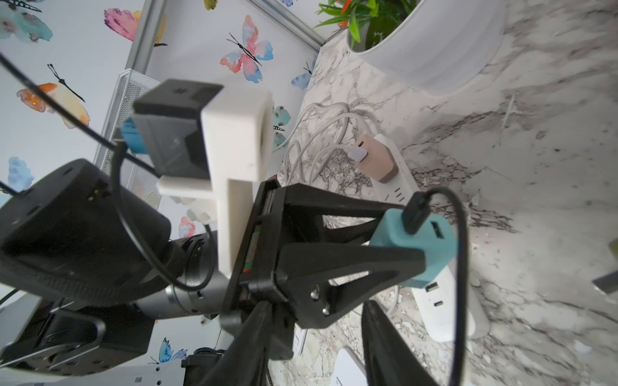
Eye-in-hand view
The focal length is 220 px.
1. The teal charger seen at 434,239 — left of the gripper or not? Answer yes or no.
No
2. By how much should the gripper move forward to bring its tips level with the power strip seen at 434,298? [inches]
Approximately 2.6 in
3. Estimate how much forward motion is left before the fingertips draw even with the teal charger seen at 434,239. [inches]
Approximately 1.1 in
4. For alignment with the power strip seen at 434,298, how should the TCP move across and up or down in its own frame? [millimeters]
Right 105 mm, down 71 mm
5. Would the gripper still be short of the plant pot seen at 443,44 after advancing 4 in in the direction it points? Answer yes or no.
Yes
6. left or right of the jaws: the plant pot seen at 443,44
Right
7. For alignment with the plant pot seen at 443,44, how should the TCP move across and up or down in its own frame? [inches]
Right 4.5 in, up 4.4 in
